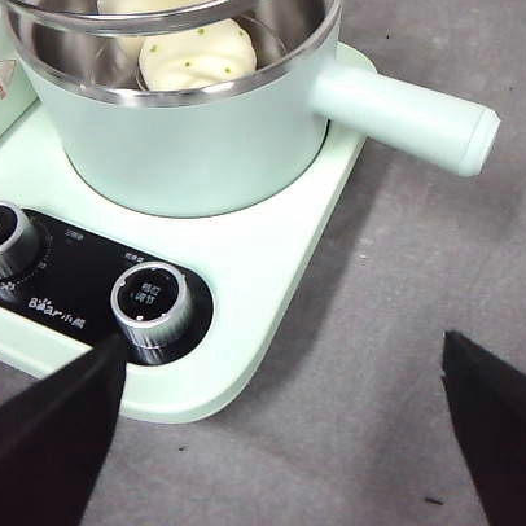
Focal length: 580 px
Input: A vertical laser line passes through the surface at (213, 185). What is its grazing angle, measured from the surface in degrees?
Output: 0
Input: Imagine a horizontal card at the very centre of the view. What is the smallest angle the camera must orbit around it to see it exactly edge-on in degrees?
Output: 59
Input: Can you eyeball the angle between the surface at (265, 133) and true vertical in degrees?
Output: 2
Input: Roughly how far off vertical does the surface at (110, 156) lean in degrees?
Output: 2
